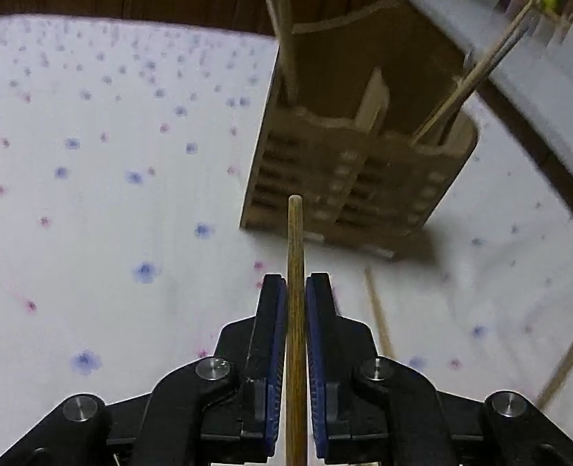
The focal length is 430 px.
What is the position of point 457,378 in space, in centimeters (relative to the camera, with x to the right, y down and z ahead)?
(12.8, 11.3, 29.6)

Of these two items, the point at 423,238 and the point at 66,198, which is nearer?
the point at 66,198

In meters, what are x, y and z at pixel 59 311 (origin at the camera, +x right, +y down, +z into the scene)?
(-0.147, 0.055, 0.250)

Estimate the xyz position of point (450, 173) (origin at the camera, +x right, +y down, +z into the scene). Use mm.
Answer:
(116, -40, 288)

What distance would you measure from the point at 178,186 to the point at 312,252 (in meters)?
0.123

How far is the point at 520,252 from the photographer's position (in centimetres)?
40.6

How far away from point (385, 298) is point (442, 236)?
10.5cm

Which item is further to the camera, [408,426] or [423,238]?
[423,238]

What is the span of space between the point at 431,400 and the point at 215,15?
1298 mm

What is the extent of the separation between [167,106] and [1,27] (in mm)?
297

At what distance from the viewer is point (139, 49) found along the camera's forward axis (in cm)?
47.4

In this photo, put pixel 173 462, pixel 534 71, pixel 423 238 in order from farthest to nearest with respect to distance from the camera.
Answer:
pixel 534 71
pixel 423 238
pixel 173 462

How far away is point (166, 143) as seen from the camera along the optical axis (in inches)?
14.94

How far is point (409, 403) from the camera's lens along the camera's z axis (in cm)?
7.4

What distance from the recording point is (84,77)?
1.348ft

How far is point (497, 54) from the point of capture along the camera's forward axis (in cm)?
27.4

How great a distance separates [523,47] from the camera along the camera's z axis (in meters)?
0.826

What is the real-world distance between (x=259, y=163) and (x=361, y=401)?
0.758ft

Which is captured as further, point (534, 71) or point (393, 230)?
point (534, 71)

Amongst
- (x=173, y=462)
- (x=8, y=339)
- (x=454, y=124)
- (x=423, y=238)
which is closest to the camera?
(x=173, y=462)

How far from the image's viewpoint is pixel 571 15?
0.865m

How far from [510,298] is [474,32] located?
658mm

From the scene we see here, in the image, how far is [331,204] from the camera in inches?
12.53
